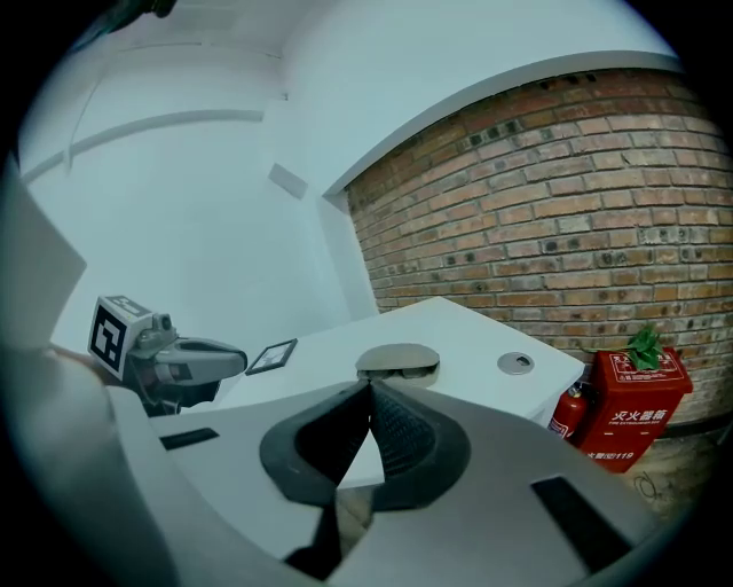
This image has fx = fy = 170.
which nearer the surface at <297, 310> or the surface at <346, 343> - The surface at <346, 343>.
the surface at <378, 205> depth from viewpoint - 82.4 cm.
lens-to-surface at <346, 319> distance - 97.2 cm.
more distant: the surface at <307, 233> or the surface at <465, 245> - The surface at <307, 233>.
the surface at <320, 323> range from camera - 94.2 cm.
